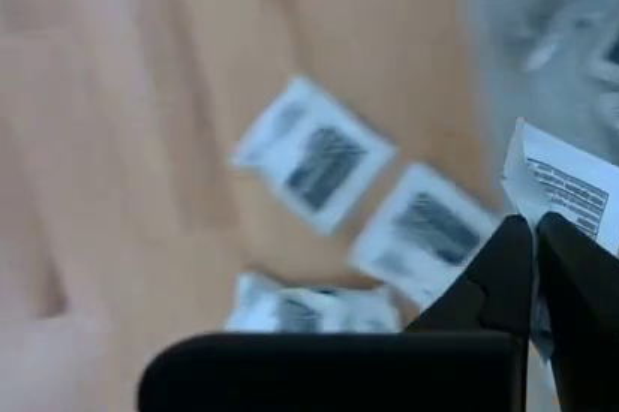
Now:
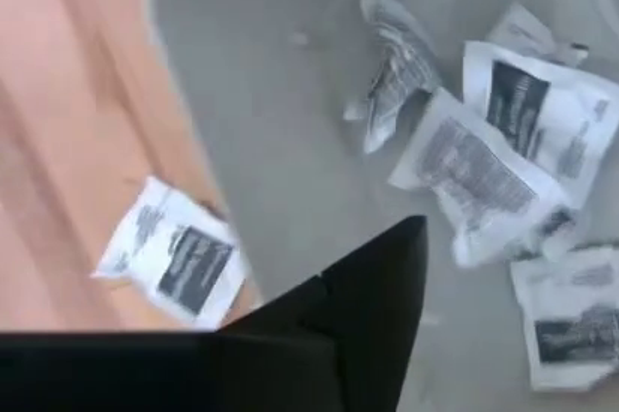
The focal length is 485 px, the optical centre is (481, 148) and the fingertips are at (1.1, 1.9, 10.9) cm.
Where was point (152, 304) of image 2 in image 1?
[275, 197]
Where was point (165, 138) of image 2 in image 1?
[323, 40]
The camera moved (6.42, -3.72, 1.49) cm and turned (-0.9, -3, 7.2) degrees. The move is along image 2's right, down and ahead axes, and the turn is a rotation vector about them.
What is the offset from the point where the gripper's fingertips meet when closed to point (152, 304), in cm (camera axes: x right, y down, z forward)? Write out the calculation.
In image 1: (275, 197)
Lens distortion: small
With the camera's turn undone = (275, 197) rotated by (0.9, 3, -7.2) degrees = (312, 212)
Shift in x = 312 − 152 = 160 px
Pixels from centre = 312 − 481 = -169 px
Depth = (focal length × move right − pixels from centre × move ahead) ÷ shift = (485 × 6.42 − (-169) × 1.49) ÷ 160 = (3113.7 − (-251.81)) ÷ 160 = 3365.51 ÷ 160 = 21.0 cm
Right of the camera ≈ -14.4 cm
Down from the camera ≈ 6.8 cm
Offset = (right, down, depth) − fingertips = (-14.4, 6.8, 21.0) − (1.1, 1.9, 10.9) = (-15.5, 4.9, 10.1) cm
If I closed now, would that point be between the fingertips? no
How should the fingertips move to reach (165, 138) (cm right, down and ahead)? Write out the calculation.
In image 1: (323, 40)
Lens distortion: small
With the camera's turn undone = (323, 40) rotated by (0.9, 3, -7.2) degrees = (338, 53)
Shift in x = 338 − 165 = 173 px
Pixels from centre = 338 − 481 = -143 px
Depth = (focal length × move right − pixels from centre × move ahead) ÷ shift = (485 × 6.42 − (-143) × 1.49) ÷ 173 = (3113.7 − (-213.07)) ÷ 173 = 3326.77 ÷ 173 = 19.2 cm
Right of the camera = (x − centre x) × depth ÷ focal length = (165 − 481) × 19.2 ÷ 485 = -12.5 cm
Down from the camera = (y − centre y) × depth ÷ focal length = (138 − 148) × 19.2 ÷ 485 = -0.4 cm
Offset = (right, down, depth) − fingertips = (-12.5, -0.4, 19.2) − (1.1, 1.9, 10.9) = (-13.6, -2.3, 8.3) cm
If I closed now, would that point be between the fingertips? no
